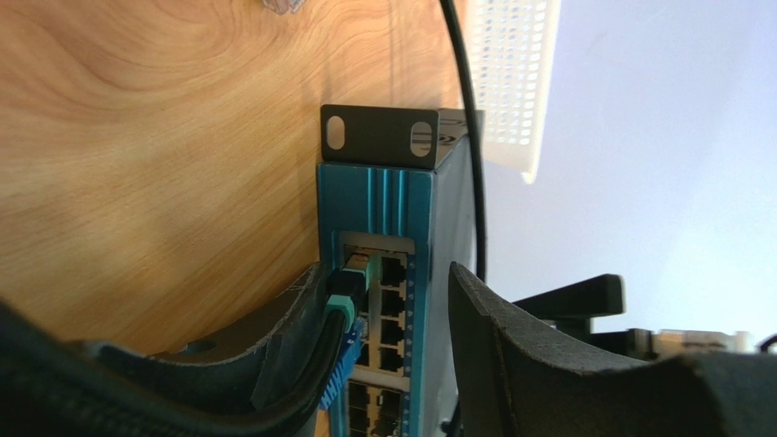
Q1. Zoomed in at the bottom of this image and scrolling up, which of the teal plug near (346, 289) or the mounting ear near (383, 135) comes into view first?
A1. the teal plug

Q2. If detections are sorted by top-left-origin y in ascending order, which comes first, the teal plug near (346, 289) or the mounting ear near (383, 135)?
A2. the mounting ear

